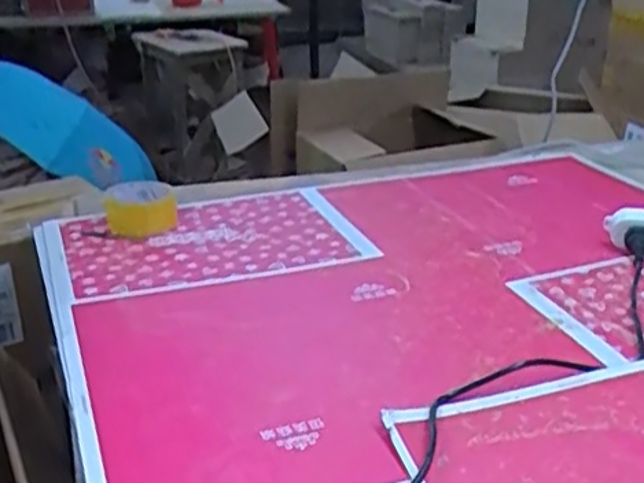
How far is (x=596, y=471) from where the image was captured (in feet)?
2.245

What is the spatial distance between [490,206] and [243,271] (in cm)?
42.4

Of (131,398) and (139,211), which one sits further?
(139,211)

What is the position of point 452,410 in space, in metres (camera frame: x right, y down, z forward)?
(0.123, 0.160, 0.749)

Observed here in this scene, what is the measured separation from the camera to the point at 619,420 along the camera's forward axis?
742 millimetres

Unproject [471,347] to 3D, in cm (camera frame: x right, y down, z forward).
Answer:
(16.3, 11.6, 86.0)

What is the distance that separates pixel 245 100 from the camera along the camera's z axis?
2.093 meters

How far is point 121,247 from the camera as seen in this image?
1.086 m

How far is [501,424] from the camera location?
73.5 cm

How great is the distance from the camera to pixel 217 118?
209.5 cm

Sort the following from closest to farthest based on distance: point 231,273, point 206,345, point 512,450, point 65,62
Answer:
point 512,450, point 206,345, point 231,273, point 65,62

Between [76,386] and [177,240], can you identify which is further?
[177,240]

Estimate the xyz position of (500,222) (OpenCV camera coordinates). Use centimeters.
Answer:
(26.1, -2.7, 115.7)

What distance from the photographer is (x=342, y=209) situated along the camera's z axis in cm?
121.9

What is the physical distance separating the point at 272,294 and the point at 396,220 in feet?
0.900

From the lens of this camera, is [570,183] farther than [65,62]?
No

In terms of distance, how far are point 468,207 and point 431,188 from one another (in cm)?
9.2

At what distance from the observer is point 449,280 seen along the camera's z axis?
3.259 ft

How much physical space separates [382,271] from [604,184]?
501mm

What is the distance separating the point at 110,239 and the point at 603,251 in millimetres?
673

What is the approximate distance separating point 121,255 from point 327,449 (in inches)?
18.94

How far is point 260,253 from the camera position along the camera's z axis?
106.6 centimetres

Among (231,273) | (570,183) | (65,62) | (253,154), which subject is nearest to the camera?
(231,273)
